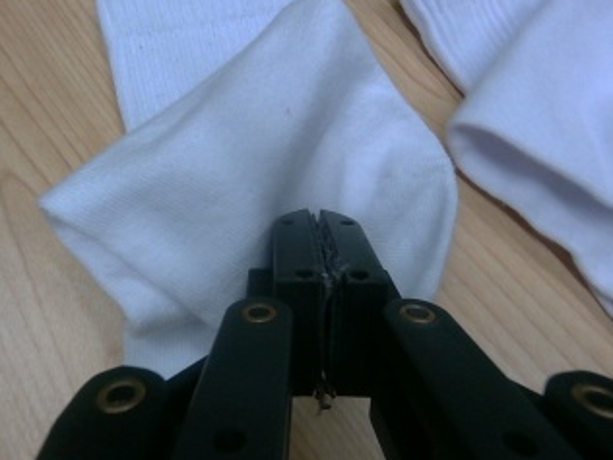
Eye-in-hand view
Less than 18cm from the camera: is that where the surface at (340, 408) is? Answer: Yep.
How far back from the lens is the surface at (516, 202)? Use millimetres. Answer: 130mm.
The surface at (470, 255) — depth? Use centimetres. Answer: 12.8cm.
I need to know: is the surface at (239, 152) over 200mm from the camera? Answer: Nope.
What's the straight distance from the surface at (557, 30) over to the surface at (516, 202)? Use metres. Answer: 0.060m.
